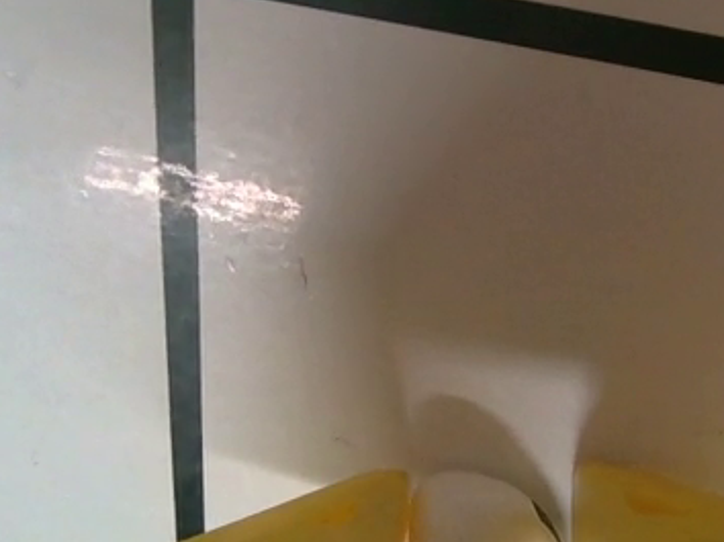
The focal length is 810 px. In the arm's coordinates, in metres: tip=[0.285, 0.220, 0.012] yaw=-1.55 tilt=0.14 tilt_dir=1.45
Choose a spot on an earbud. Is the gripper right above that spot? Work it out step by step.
Earbud: pixel (479, 530)
Going straight down, the gripper lands at: (489, 509)
Gap right in the picture: about 0.000 m
Gap up in the picture: about 0.003 m
Picture right, in the arm's axes = (cos(yaw), sin(yaw)) = (cos(-1.55), sin(-1.55)) = (0.021, -1.000)
Picture up, in the arm's axes = (-sin(yaw), cos(yaw)) = (1.000, 0.021)
Move = gap right * picture right + gap up * picture up = 0.000 * (0.021, -1.000) + 0.003 * (1.000, 0.021) = (0.003, 0.000) m
Goal = tip + move = (0.285, 0.220) + (0.003, 0.000) = (0.288, 0.220) m
Length of the move = sqrt(0.003^2 + 0.000^2) = 0.003 m
Lined up (within 0.02 m)? 0.003 < 0.02, so yes
